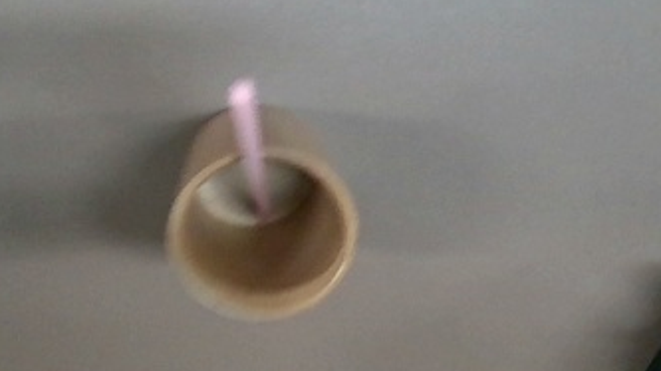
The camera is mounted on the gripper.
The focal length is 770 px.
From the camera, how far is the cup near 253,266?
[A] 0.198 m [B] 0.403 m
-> [B]
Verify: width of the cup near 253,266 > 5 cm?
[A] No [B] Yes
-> [B]
